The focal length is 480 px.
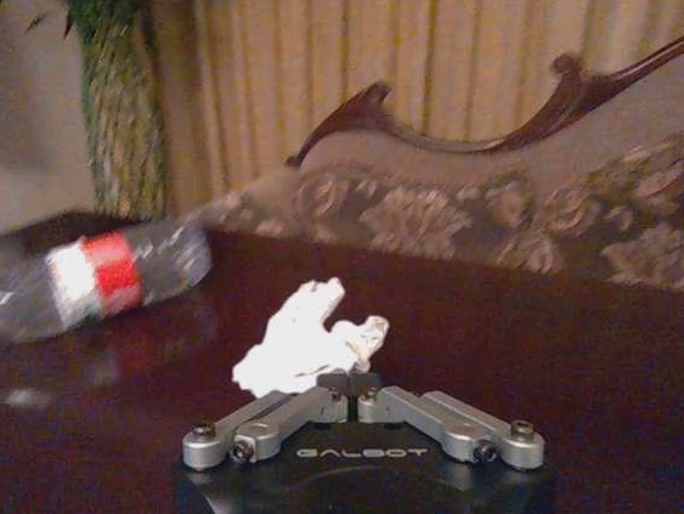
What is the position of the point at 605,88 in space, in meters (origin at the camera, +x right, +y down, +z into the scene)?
(0.756, -0.484, 1.399)

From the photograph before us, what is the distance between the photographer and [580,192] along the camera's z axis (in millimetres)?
1251

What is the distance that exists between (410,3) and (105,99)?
126.1 cm

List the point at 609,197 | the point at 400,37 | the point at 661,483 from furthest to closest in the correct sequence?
the point at 400,37 → the point at 609,197 → the point at 661,483

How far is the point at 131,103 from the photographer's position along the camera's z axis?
5.998 feet

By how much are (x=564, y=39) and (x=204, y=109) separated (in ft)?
5.39

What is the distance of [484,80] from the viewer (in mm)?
1969

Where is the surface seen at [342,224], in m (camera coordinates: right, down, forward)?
(-0.001, -0.099, 1.461)

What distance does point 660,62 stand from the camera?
132.6 cm

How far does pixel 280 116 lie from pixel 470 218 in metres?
1.31

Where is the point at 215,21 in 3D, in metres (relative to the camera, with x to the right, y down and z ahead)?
(-0.595, -1.109, 2.233)

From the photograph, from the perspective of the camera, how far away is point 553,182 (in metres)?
1.40

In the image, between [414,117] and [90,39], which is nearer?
[90,39]

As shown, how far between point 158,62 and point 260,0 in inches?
25.23

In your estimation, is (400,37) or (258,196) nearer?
(258,196)

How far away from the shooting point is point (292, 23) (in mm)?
2133

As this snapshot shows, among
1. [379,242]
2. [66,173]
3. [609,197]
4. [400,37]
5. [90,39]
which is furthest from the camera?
[66,173]

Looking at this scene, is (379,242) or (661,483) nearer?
(661,483)

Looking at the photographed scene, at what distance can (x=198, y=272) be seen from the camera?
406mm

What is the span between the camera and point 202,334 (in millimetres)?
361

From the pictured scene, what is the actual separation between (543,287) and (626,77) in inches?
49.58

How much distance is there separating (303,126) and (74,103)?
1285 millimetres

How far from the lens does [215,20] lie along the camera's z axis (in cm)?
223.1
